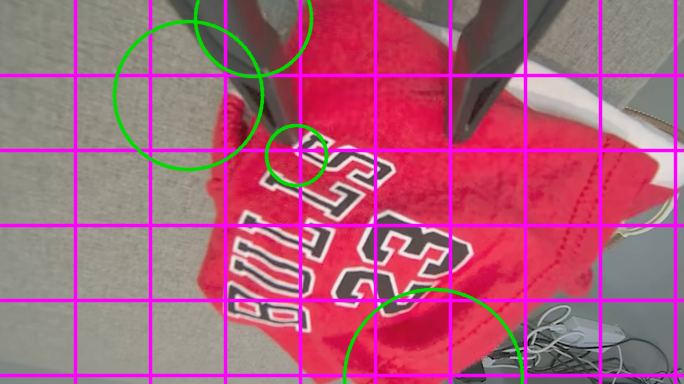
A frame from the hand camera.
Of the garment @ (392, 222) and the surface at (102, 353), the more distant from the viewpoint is the surface at (102, 353).
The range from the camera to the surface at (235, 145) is 10 centimetres.
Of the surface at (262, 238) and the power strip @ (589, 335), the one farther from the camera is the power strip @ (589, 335).
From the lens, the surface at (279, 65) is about 9 centimetres away.
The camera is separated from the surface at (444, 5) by 12 centimetres.
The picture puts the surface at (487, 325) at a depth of 11 centimetres.
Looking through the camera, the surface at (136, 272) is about 19 centimetres away.
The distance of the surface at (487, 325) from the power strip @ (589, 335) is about 113 centimetres.
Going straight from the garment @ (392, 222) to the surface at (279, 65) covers 5 centimetres.
